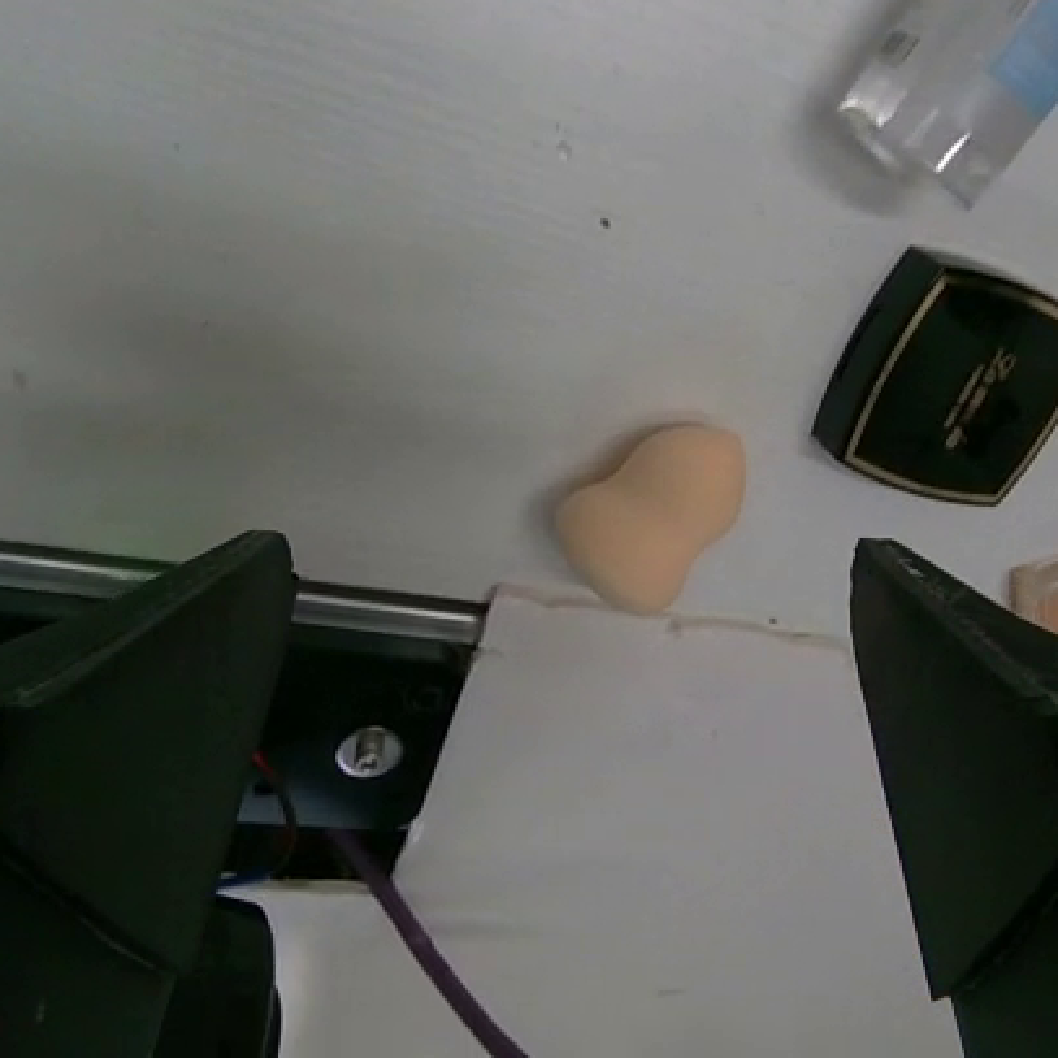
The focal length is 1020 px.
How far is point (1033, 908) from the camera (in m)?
0.09
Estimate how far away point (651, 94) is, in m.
0.24
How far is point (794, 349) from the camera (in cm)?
28.7
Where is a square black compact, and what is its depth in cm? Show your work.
Position in the image: (960, 370)
Edges: (902, 487), (1007, 278)
Span in pixels = √((1007 - 902)² + (487 - 278)²) = 234 px
Actual span ≈ 6.5 cm
Distance from the camera = focal length · actual span / span in pixels = 1020 · 6.5 / 234 = 28.3 cm
